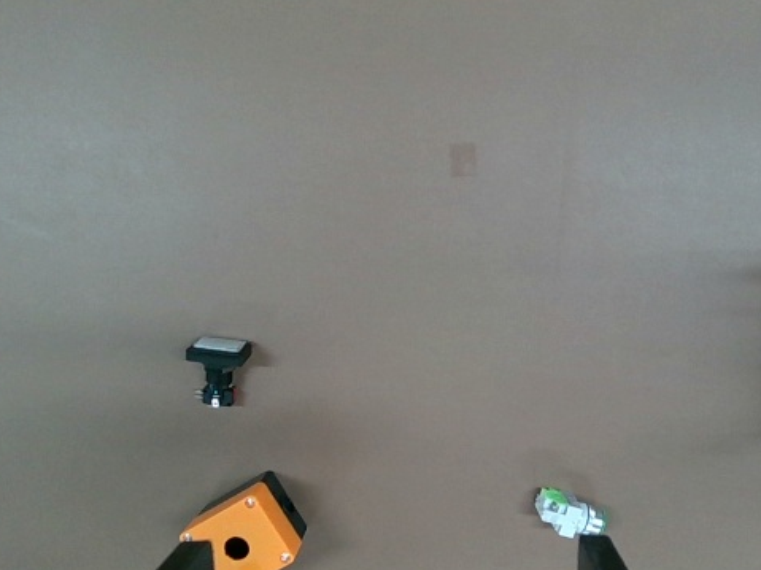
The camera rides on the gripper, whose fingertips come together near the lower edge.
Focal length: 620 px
Operator: State the distance between the gripper fingertips and the orange box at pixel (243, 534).
a) 16.5 inches
b) 26.5 inches
Robot: a
Operator: Distance from the end of the fingers to the green cap at pixel (569, 512), please.
a) 17.4 inches
b) 4.1 inches
c) 8.4 inches
Robot: a
Operator: The white cap at pixel (220, 365) sits on which side of the fingers, left or right?
a) right
b) left
Robot: b
